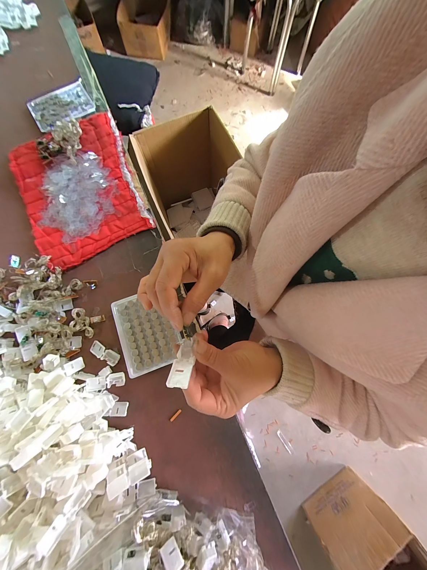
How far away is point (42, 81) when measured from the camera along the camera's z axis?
520 millimetres

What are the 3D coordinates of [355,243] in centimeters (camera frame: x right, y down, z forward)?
(12.5, -3.7, 18.0)

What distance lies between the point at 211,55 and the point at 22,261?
2.018 m

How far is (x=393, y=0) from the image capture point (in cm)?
13.4

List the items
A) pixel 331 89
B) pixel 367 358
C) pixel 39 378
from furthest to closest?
pixel 39 378
pixel 367 358
pixel 331 89

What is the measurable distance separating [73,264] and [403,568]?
1610 mm

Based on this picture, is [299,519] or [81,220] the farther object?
[299,519]

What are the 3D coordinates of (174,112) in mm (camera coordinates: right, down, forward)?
(-274, -1217, 1444)

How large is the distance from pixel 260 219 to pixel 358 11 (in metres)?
0.166

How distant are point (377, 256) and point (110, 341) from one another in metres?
0.392

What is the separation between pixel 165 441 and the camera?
1.057 feet

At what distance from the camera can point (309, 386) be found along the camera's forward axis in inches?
9.80

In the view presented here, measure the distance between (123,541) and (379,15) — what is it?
57.0cm

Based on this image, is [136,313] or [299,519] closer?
[136,313]

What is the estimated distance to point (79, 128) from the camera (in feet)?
1.469

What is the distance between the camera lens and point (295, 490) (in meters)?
0.917

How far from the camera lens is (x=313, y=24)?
3.960 feet

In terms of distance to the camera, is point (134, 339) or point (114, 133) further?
point (114, 133)

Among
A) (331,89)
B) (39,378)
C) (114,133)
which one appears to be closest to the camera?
(331,89)

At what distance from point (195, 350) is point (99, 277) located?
0.901 feet

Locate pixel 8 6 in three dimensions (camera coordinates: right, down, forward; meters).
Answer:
(-0.545, -0.741, 0.545)

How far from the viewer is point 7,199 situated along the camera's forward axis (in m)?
0.426

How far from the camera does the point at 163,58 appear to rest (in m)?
1.545
